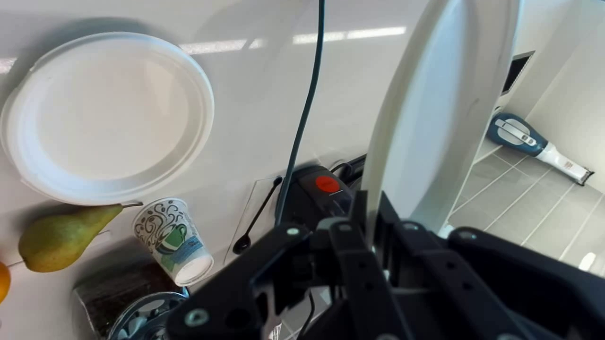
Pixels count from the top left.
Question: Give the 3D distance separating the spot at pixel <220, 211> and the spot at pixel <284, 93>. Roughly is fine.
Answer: 10 in.

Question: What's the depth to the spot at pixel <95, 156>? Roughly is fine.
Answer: 16 in.

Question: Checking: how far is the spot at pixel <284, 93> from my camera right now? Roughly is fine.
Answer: 22 in.

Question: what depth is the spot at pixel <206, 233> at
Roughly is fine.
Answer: 26 in.

